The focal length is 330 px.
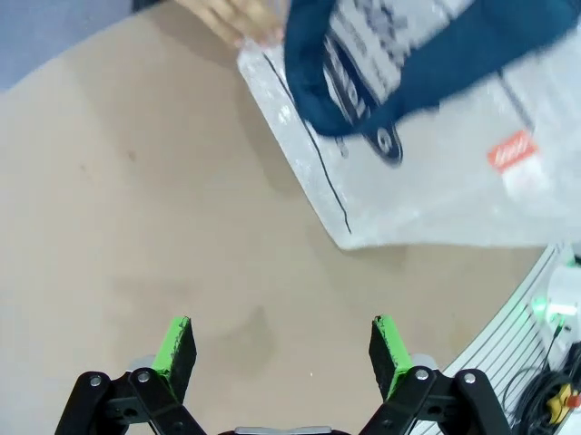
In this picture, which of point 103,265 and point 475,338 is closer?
point 103,265

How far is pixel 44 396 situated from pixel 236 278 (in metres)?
0.27

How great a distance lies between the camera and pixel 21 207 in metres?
0.29

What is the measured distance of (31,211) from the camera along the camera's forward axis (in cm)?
28.9

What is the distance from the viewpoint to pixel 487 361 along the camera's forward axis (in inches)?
15.67

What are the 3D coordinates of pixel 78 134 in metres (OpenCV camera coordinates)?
(-0.234, -0.103, 0.316)

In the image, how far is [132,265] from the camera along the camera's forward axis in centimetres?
31.2

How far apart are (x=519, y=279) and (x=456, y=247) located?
16.5 centimetres

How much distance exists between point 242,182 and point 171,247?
0.343 feet

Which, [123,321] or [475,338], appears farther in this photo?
[475,338]

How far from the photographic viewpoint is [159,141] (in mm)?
339

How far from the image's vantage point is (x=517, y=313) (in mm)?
428

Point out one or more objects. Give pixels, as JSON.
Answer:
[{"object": "bag", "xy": [436, 181]}]

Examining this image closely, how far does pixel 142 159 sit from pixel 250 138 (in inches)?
4.85

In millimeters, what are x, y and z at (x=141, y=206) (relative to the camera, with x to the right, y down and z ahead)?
(-150, -19, 324)

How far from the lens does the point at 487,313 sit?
41.5 centimetres

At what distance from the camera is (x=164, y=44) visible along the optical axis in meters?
0.36
